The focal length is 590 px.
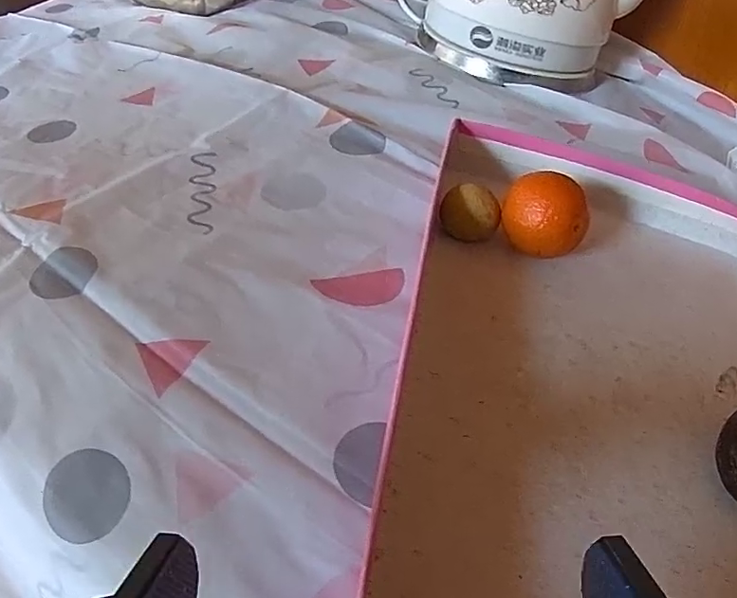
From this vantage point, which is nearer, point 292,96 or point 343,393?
point 343,393

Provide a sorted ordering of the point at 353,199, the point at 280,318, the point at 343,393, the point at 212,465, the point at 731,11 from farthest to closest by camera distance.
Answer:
the point at 731,11 → the point at 353,199 → the point at 280,318 → the point at 343,393 → the point at 212,465

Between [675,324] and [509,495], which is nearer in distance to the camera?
[509,495]

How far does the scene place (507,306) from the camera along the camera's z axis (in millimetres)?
227

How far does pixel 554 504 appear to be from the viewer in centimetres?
16.6

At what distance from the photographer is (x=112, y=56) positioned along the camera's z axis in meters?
0.385

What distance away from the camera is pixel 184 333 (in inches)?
7.87

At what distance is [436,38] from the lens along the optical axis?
42.7 centimetres

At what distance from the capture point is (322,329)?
0.686 feet

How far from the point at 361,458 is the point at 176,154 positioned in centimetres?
19.6

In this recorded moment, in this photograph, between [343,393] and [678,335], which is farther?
[678,335]

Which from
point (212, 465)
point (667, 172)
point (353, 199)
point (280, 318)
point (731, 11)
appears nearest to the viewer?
point (212, 465)

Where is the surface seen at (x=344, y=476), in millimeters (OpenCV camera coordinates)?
(-7, 52, 168)

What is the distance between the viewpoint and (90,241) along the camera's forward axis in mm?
230

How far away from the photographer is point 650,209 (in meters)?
0.286

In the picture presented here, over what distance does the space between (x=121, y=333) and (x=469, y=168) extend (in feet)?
0.593

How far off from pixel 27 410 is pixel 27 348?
0.089 feet

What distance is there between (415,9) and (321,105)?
0.219 meters

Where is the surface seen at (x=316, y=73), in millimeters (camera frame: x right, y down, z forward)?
(-36, -155, 376)

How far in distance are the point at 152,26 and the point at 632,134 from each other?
38.3cm

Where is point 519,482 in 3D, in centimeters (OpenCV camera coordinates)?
(4.7, 5.6, 17.0)

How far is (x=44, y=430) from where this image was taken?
16.7cm

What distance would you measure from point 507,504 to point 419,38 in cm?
39.1
